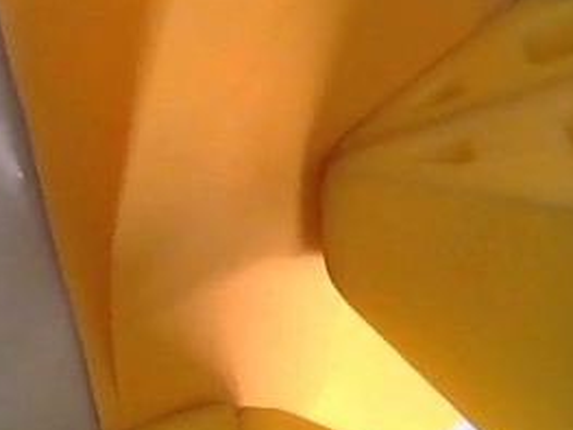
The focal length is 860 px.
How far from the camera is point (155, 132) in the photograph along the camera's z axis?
0.07 meters

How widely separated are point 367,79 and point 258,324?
0.092 ft

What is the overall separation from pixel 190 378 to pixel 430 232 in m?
0.03

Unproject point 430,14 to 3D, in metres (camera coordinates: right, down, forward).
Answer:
(0.016, -0.022, 0.093)

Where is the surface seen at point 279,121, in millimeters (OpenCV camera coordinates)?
(-1, -9, 84)

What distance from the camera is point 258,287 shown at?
90 mm

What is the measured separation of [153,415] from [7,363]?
18 millimetres

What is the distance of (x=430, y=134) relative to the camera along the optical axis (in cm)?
8.1

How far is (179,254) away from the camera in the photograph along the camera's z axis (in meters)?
0.08

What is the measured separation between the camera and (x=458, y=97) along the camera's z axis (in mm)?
87

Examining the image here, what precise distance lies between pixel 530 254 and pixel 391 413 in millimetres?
54

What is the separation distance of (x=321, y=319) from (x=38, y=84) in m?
0.05

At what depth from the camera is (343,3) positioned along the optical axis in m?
0.08

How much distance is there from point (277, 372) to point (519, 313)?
0.113 feet

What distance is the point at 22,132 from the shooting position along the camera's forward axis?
0.07 meters

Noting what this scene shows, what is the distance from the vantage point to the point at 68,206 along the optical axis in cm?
7.2

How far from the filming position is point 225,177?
0.08 meters

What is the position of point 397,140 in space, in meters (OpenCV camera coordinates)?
(0.011, -0.007, 0.083)

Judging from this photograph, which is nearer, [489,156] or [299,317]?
[489,156]

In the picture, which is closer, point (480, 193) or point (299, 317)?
point (480, 193)
